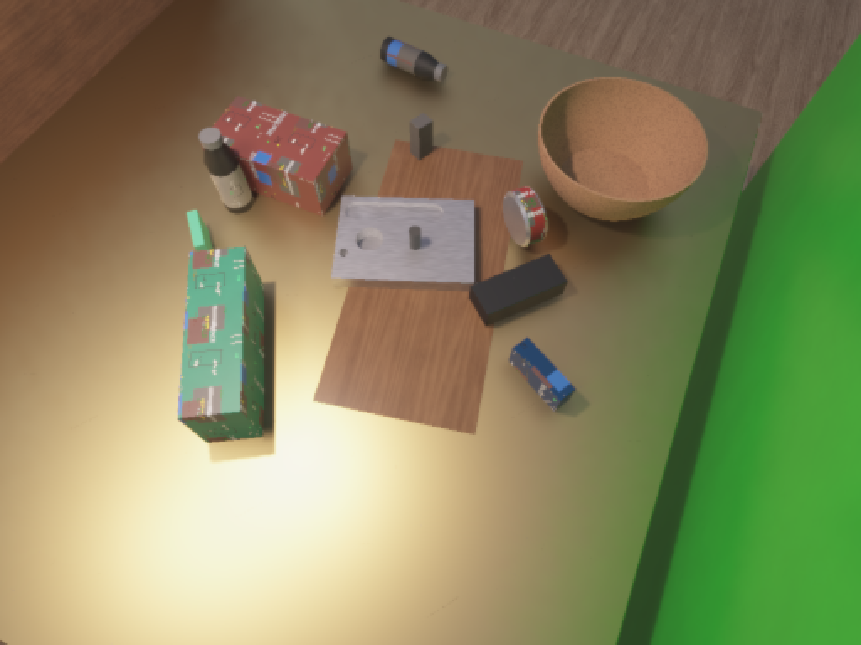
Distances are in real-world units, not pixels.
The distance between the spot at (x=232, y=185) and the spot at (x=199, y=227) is 8.1 centimetres.
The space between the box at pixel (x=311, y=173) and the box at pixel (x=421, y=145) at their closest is 10.2 centimetres.
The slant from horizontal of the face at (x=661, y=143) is 61 degrees.
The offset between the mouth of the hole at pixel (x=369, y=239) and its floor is 2.2 centimetres.
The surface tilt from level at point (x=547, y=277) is 1 degree.
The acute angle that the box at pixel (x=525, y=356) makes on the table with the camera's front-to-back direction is 38 degrees.
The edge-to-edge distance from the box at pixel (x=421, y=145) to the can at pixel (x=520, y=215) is 17.3 centimetres.
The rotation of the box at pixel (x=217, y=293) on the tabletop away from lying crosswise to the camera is 83 degrees.
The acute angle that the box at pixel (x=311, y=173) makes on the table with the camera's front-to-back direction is 68 degrees.
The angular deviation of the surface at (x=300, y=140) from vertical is 90 degrees.
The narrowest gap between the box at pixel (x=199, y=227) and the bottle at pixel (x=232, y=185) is 4.5 centimetres.
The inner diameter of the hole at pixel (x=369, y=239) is 4.2 centimetres.
